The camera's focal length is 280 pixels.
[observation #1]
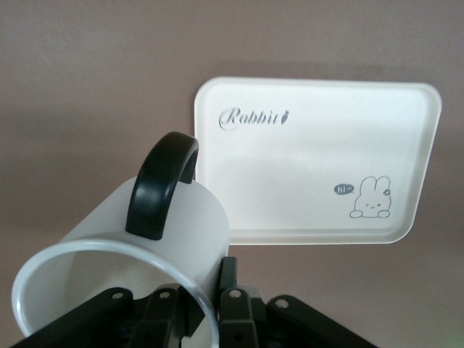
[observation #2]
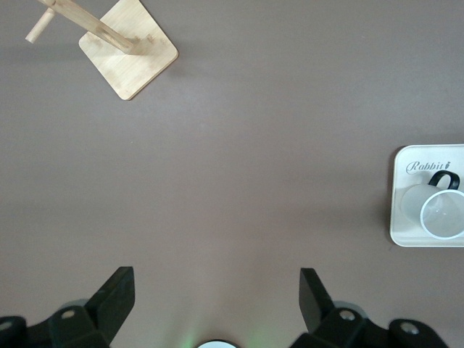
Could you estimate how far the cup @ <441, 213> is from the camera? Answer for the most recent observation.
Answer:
Estimated at 60.3 centimeters.
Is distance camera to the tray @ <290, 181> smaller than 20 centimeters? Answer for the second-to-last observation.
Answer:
no
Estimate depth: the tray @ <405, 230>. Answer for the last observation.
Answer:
61.0 centimeters from the camera.
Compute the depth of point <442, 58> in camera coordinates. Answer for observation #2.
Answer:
The depth is 55.6 centimeters.
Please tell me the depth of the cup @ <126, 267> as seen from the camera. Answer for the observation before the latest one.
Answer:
The cup @ <126, 267> sits about 18.4 centimeters away.
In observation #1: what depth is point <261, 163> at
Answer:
The depth is 37.0 centimeters.
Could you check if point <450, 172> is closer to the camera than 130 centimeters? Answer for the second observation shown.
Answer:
yes
